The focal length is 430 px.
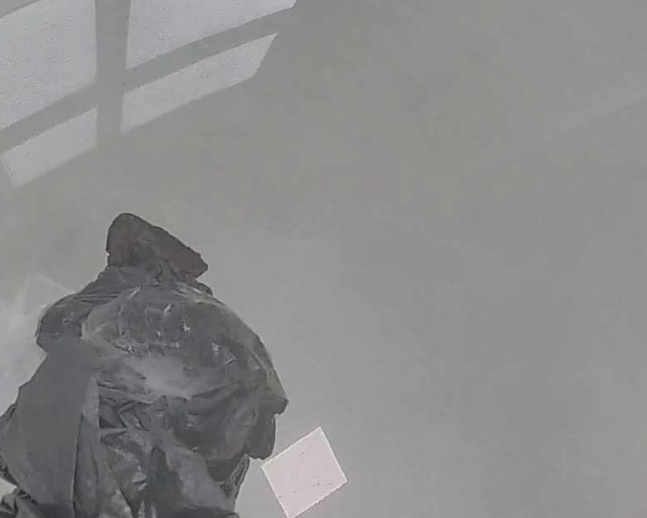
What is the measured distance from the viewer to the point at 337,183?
0.835 ft

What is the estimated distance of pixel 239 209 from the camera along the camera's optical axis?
8.80 inches

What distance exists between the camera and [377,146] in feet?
0.899

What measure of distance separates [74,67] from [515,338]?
31.6cm

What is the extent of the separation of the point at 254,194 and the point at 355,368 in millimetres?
106

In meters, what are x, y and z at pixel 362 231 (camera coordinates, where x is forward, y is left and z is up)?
(0.256, -0.022, 0.015)

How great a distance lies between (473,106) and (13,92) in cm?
30.1

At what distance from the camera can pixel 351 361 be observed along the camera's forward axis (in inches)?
9.36

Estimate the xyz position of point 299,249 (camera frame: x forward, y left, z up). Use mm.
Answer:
(235, 12, 5)

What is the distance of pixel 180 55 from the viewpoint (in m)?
0.227

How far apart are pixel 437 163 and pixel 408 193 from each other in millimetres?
35

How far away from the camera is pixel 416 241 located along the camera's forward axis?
0.273 metres

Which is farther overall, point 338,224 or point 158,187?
point 338,224

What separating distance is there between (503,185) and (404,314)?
0.431 feet

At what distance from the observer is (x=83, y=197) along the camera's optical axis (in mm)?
187

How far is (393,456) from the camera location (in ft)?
0.791

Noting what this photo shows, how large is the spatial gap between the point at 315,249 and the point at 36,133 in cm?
15.8

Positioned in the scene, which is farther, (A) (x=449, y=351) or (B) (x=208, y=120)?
(A) (x=449, y=351)

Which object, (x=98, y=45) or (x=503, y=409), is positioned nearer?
(x=98, y=45)

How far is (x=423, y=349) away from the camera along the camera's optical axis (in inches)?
10.30

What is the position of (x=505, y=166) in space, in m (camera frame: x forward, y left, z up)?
(0.327, -0.134, 0.066)

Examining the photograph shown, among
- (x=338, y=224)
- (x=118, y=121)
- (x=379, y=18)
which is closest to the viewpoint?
(x=118, y=121)

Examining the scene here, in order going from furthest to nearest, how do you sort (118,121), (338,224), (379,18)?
(379,18) > (338,224) > (118,121)
